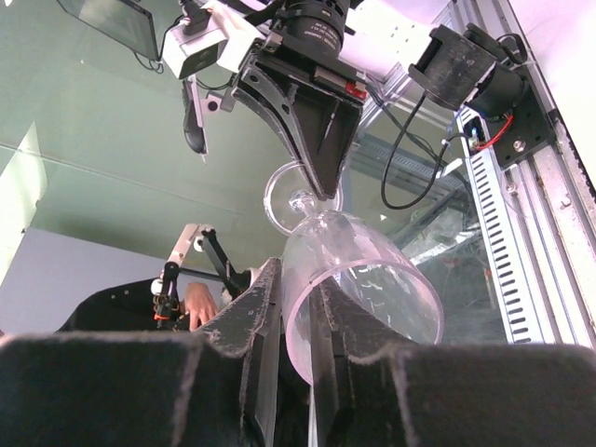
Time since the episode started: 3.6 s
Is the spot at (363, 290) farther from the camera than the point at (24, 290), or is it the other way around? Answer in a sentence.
When the spot at (363, 290) and the point at (24, 290) are compared by camera distance, the farther is the point at (24, 290).

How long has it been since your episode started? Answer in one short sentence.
It has been 3.6 seconds since the episode started.

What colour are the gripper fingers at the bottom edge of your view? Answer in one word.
Black

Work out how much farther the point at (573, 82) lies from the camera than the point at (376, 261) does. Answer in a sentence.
Subtracting the depth of the point at (376, 261) from that of the point at (573, 82) gives 29.6 cm.

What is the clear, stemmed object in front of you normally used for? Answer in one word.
Drinking

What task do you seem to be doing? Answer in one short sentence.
I seem to be handling a wine glass with grippers.

